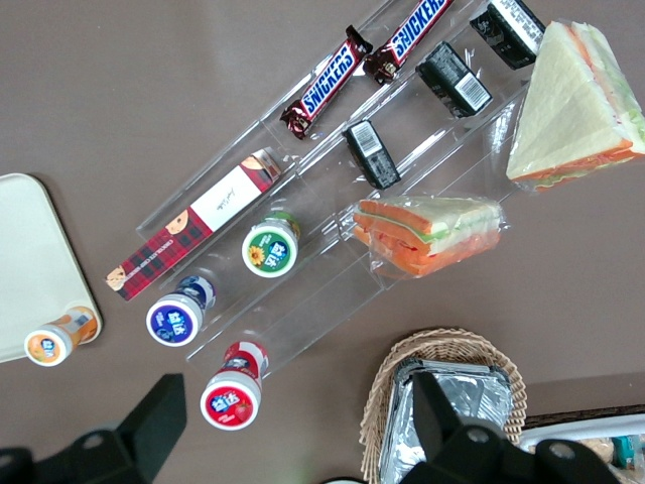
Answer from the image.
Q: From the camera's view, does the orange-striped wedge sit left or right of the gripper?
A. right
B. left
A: A
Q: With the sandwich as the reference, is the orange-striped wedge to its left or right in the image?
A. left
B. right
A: A
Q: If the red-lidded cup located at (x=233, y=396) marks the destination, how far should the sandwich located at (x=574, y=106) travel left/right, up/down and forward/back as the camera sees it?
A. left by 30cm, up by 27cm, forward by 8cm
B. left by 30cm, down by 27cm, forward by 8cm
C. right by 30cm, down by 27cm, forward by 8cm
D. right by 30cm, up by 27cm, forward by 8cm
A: B
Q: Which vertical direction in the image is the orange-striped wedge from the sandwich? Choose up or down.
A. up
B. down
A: B
